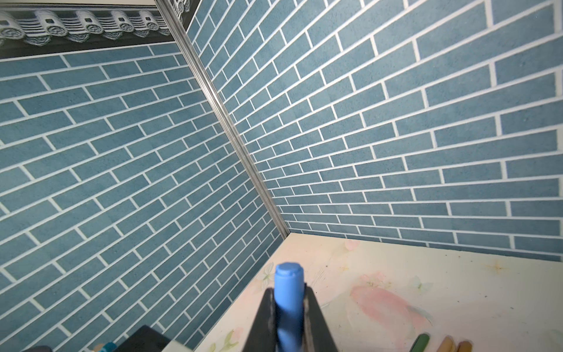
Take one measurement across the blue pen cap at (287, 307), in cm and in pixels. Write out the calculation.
Physical size ≈ 1.1 cm
Edge pixels: (276, 307), (303, 307)
Size in pixels = 303 − 276 = 27 px
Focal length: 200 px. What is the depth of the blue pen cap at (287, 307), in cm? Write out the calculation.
Distance = focal length × physical size ÷ size in pixels = 200 × 1.1 ÷ 27 = 8.1 cm
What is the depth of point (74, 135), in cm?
50.6
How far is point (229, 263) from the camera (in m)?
0.759
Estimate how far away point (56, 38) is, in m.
0.501
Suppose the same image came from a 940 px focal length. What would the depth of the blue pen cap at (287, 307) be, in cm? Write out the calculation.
Distance = focal length × physical size ÷ size in pixels = 940 × 1.1 ÷ 27 = 38.3 cm
